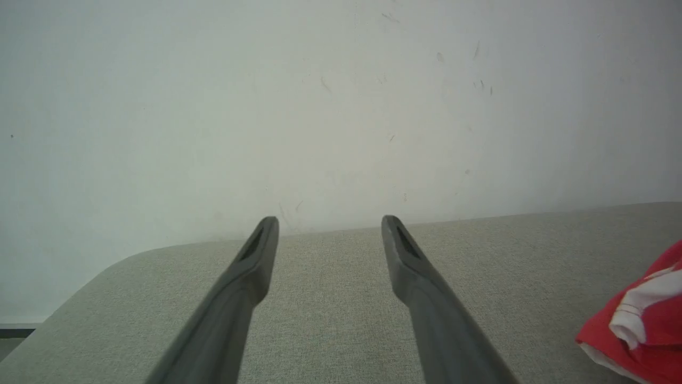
nearer item, pixel (265, 329) vs pixel (597, 63) ... pixel (265, 329)
range to pixel (290, 70) (centimetres) ... 44.5
pixel (517, 80) distance from viewpoint (centimetres) ... 46.1
depth reading for pixel (175, 38) (centimetres) ... 41.9
pixel (154, 155) camera depth (centimetres) ... 51.0
measured depth of pixel (154, 54) (centimetres) ... 42.9
Euclidean pixel (154, 155)–pixel (154, 54) (centimetres) ... 18.9
